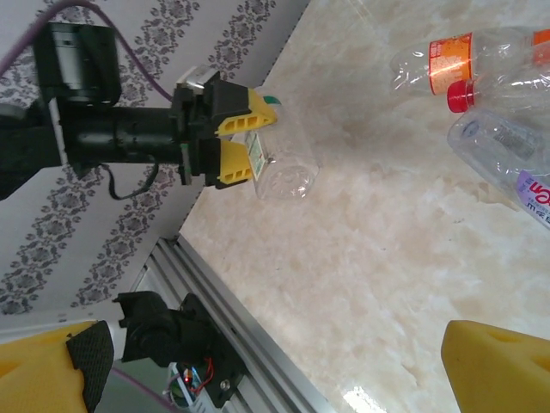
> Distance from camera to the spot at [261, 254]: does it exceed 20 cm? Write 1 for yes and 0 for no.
1
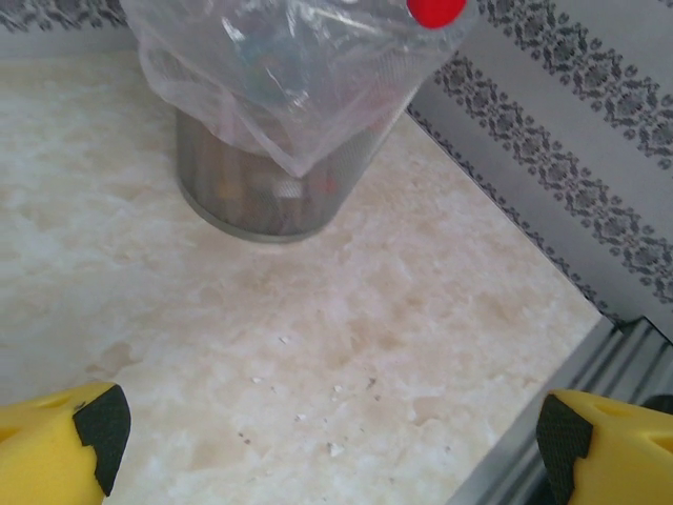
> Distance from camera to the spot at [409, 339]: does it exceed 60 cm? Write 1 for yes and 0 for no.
0
